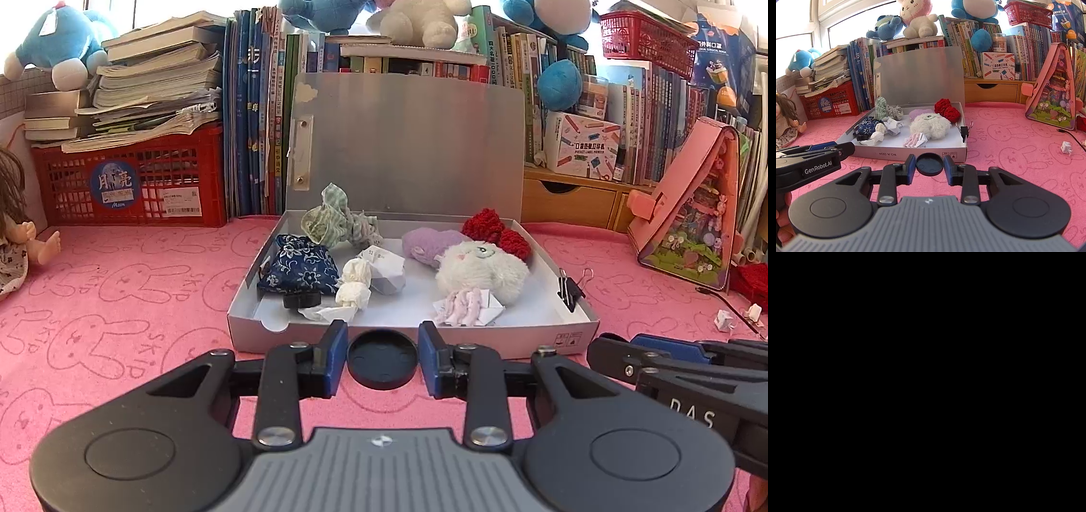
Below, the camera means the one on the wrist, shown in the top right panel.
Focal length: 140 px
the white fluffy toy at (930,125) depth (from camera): 325 mm
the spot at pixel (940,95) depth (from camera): 456 mm
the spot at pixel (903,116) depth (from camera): 457 mm
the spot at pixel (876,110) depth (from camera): 381 mm
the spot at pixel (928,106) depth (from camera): 451 mm
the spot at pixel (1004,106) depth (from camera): 444 mm
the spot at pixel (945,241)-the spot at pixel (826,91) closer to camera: the spot at pixel (945,241)
